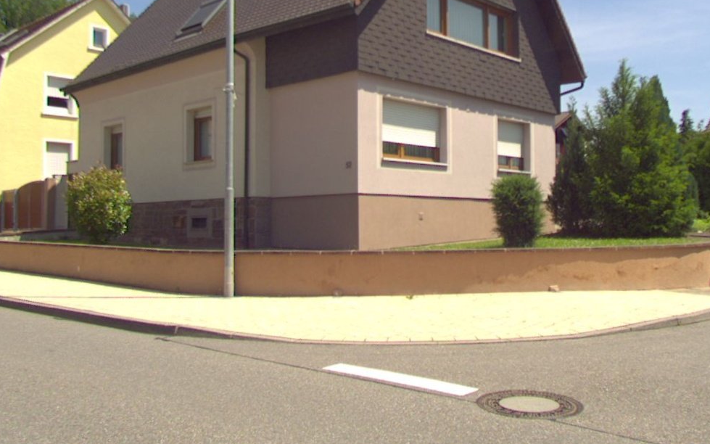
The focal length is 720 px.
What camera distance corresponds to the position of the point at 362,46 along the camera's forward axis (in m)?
14.4

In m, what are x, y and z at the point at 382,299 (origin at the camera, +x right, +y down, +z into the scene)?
(0.41, 1.09, 10.56)

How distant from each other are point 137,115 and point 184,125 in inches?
89.4

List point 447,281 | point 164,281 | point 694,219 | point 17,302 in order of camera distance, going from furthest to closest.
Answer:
point 694,219
point 164,281
point 17,302
point 447,281

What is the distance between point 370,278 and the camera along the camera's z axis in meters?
10.6

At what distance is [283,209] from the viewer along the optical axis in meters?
16.1

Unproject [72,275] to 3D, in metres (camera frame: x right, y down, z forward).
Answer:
(-5.43, 0.99, 14.23)

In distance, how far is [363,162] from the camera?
14.5 metres

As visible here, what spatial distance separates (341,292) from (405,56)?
21.2 feet

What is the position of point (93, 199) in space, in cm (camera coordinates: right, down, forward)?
(-576, -48, 1619)

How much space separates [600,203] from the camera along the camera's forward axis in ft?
53.8

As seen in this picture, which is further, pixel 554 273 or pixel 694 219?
pixel 694 219

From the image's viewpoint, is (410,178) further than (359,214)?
Yes

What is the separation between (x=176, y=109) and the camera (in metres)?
18.4

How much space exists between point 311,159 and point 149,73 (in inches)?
233

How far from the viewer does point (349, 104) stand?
14.5m

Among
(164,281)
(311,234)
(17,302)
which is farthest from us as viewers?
(311,234)

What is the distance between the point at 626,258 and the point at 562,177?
721cm

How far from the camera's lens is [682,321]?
853 centimetres

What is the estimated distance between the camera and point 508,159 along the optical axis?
61.6 ft

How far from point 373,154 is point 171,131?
20.8 ft

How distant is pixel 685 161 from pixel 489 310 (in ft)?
32.9
